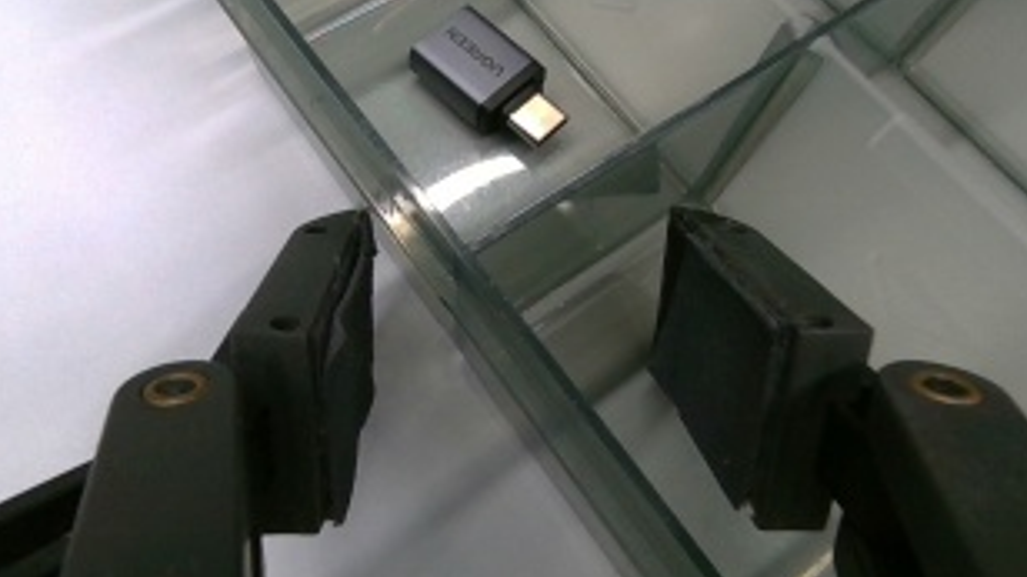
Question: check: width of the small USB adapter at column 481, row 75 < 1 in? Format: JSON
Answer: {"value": true}

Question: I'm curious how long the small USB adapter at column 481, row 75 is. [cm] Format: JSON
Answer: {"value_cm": 2.6}

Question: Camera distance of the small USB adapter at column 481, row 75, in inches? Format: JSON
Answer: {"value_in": 4.6}

